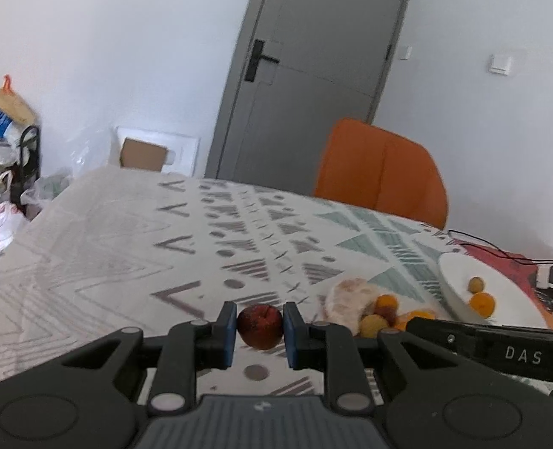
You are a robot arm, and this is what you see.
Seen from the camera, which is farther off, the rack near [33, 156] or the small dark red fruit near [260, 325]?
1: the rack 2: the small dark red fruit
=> 1: the rack
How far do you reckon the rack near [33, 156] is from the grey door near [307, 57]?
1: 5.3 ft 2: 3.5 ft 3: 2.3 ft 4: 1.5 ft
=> 1: 5.3 ft
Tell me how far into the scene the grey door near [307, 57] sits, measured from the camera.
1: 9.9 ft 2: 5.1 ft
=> 2: 5.1 ft
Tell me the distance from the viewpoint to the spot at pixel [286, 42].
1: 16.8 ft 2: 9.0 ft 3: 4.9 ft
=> 3: 4.9 ft
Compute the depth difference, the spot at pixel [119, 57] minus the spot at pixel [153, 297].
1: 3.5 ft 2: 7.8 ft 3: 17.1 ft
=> 1: 3.5 ft
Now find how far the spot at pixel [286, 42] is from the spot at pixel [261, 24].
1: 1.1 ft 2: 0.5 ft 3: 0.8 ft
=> 2: 0.5 ft
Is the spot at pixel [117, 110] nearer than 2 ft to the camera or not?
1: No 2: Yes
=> 1: No
